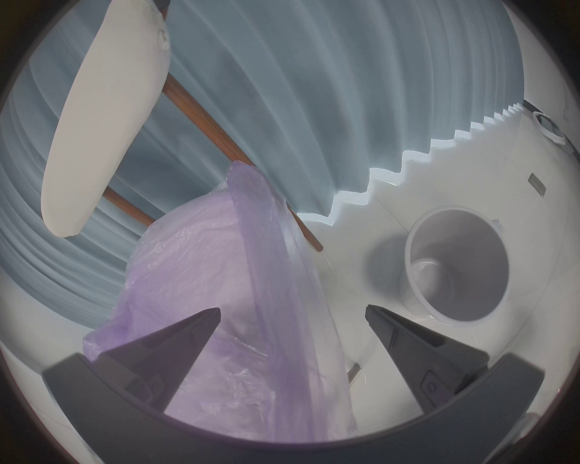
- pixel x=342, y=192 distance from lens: 0.688 m
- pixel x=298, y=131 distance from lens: 0.395 m
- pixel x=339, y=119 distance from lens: 0.367 m
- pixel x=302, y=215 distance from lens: 0.723 m
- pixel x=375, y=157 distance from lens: 0.558 m
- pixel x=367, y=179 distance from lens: 0.564 m
